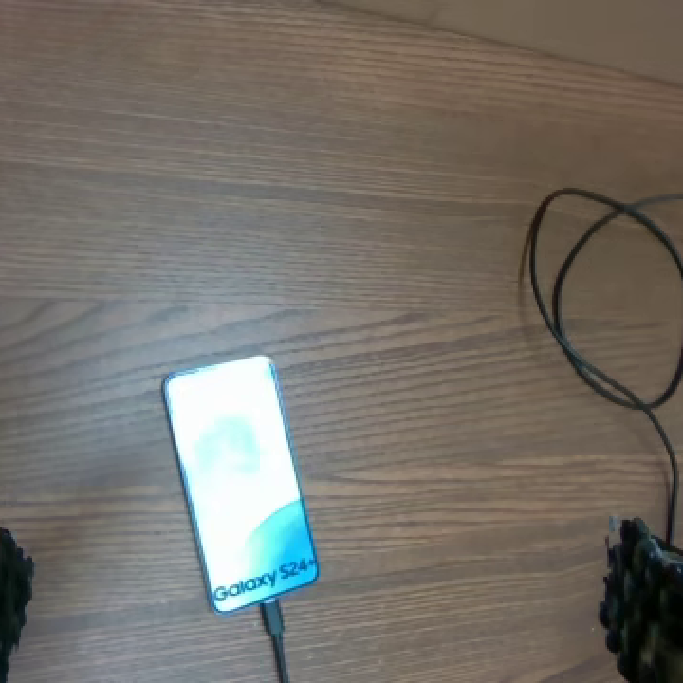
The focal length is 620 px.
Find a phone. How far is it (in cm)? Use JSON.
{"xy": [221, 397], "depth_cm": 41.2}
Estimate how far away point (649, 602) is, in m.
0.087
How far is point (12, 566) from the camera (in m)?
0.094
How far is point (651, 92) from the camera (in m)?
0.635
